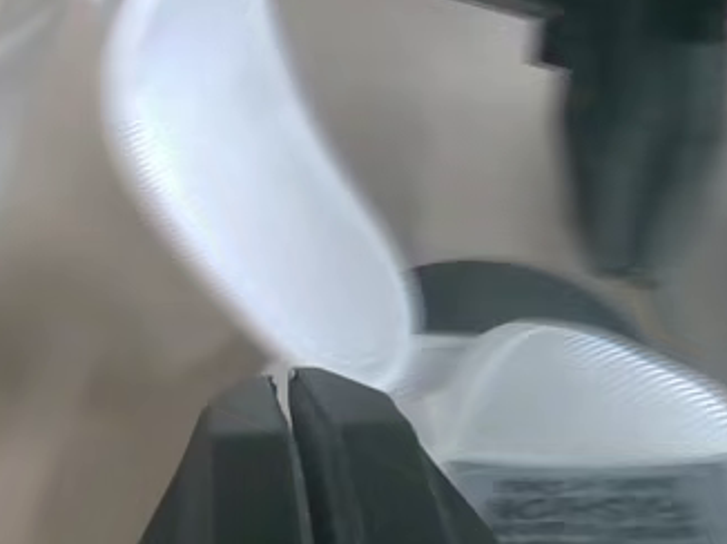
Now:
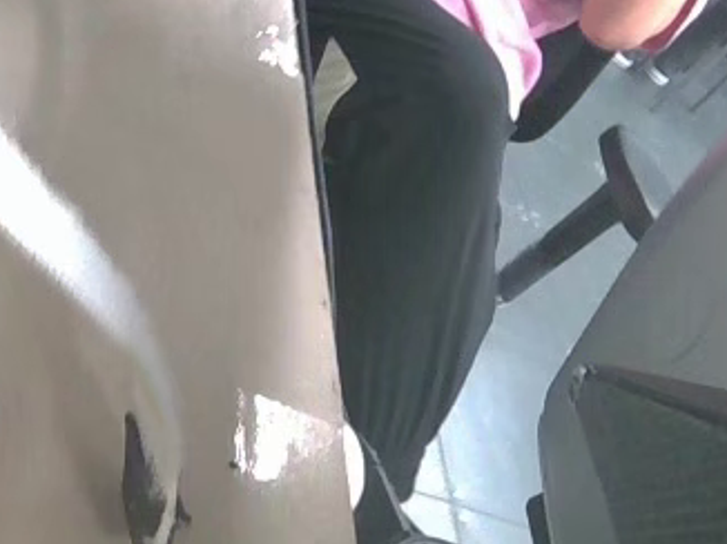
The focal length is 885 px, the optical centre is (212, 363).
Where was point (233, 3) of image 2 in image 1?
out of view
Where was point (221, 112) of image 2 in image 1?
out of view
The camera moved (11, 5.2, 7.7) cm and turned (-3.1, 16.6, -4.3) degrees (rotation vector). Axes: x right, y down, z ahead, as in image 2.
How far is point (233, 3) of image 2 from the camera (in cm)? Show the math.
In image 1: out of view, so can't triangulate
Estimated depth ≈ 27.9 cm
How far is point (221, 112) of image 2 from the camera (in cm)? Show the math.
In image 1: out of view, so can't triangulate
Estimated depth ≈ 23.8 cm
